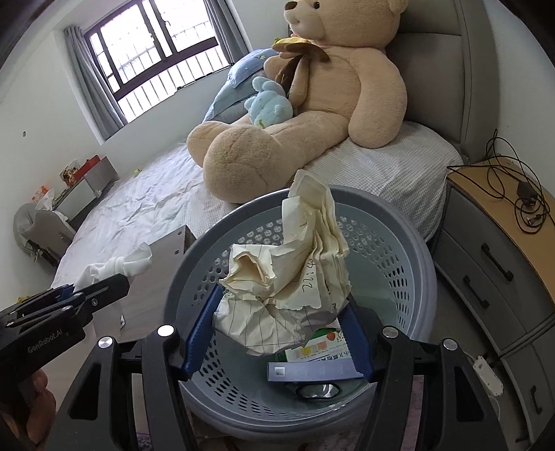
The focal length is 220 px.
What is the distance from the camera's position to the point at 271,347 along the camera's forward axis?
3.48 inches

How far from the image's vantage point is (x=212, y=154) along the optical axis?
0.39 metres

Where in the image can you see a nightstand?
[506,251]

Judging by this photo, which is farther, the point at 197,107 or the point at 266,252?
the point at 197,107

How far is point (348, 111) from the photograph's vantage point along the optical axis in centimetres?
60.3

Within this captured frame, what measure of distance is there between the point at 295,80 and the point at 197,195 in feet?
1.72

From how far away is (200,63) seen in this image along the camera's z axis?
1.68 metres

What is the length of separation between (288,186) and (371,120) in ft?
1.01

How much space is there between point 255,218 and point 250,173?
14.1 cm

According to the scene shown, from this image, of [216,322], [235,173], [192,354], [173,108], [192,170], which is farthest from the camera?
[173,108]

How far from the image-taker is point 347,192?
229 mm

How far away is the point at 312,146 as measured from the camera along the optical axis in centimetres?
57.0

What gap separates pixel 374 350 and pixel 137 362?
8.7 centimetres

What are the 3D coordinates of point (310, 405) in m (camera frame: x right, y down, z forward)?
(0.054, 0.288, 0.259)

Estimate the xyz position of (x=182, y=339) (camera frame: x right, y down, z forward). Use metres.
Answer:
(-0.037, 0.043, 0.069)

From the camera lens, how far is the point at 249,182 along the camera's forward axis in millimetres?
411

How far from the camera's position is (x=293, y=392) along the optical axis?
294 millimetres

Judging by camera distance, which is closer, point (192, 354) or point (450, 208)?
point (192, 354)
